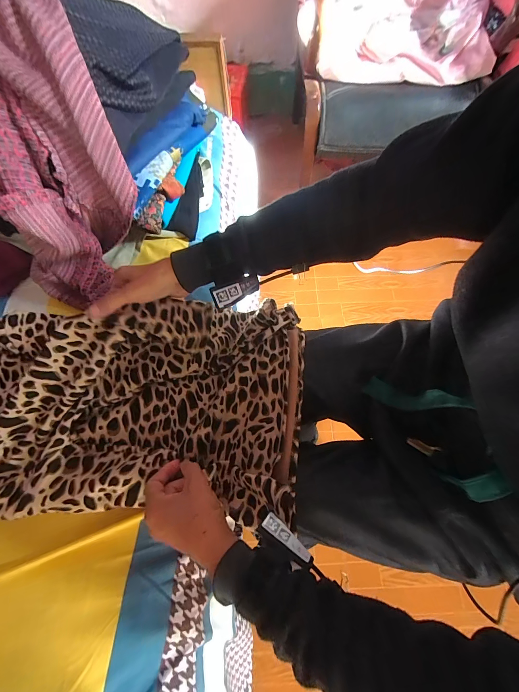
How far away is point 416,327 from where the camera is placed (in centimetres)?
49.6

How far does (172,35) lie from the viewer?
1.748ft

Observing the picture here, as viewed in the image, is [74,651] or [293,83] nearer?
[74,651]

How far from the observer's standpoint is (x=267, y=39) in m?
1.36

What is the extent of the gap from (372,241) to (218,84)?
63.8cm

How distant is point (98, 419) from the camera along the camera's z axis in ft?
1.48

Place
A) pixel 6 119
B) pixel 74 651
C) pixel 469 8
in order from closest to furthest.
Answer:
pixel 74 651, pixel 6 119, pixel 469 8

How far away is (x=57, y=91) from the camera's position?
379 mm

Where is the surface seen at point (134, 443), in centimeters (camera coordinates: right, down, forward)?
(-18.8, 14.8, 45.9)

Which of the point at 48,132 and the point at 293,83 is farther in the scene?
the point at 293,83

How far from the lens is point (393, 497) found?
385 millimetres

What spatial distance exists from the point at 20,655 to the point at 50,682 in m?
0.04

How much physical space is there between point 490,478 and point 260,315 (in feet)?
1.22

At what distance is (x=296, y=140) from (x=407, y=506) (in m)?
1.68

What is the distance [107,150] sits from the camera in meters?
0.41

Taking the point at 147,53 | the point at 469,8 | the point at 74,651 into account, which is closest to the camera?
the point at 74,651

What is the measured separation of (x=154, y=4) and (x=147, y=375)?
5.321ft

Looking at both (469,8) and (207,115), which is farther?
(469,8)

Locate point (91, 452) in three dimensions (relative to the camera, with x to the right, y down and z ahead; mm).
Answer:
(-238, 153, 434)

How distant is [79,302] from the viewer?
524 millimetres

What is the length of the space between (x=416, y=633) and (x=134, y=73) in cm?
72.7

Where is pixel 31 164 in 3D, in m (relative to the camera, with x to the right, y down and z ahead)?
(-0.308, -0.246, 0.421)

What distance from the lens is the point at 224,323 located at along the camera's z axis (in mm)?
558
